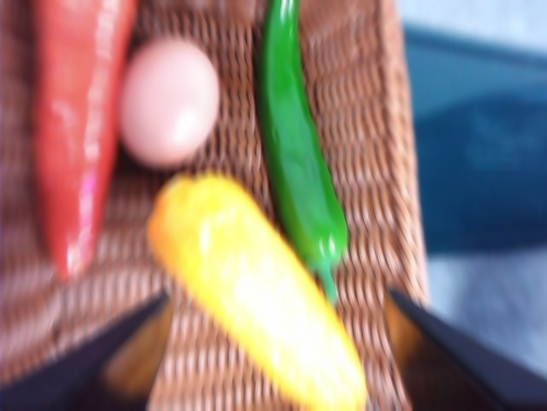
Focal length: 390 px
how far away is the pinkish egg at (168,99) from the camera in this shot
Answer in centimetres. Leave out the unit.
16.2
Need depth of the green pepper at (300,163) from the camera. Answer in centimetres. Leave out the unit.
19.2
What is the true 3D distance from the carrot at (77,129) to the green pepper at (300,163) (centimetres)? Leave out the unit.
9.8
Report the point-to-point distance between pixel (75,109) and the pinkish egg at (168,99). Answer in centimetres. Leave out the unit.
3.5
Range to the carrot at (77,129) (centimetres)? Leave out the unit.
15.4
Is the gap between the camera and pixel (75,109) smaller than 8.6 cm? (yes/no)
no
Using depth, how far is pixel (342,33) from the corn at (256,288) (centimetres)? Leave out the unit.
14.4
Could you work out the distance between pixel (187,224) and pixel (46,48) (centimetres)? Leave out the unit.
8.4
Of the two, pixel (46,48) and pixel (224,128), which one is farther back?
pixel (224,128)
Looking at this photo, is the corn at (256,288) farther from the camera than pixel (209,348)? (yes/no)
no
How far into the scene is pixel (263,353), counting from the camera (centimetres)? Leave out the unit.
16.7
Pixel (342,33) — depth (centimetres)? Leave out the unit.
21.1
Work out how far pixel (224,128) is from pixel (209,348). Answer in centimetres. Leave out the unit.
11.4
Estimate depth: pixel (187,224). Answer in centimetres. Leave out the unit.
15.4
